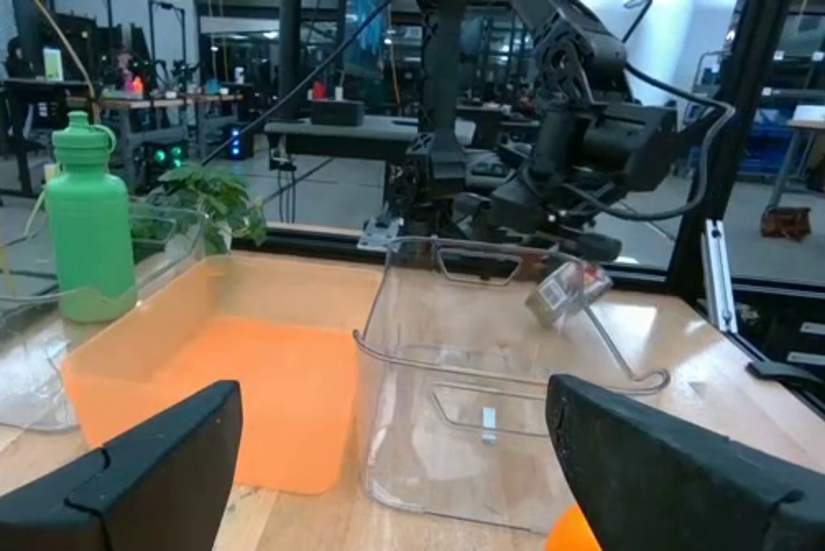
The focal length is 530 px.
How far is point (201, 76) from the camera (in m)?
3.730
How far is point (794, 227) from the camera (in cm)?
350.3
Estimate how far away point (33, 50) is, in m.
3.393
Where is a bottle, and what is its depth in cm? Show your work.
Location: (84, 196)
Endpoints: (78, 110), (97, 321)
Span in pixels = √((97 − 78)² + (321 − 110)²) = 212 px
Actual span ≈ 19.7 cm
Distance = focal length × actual span / span in pixels = 530 × 19.7 / 212 = 49.2 cm
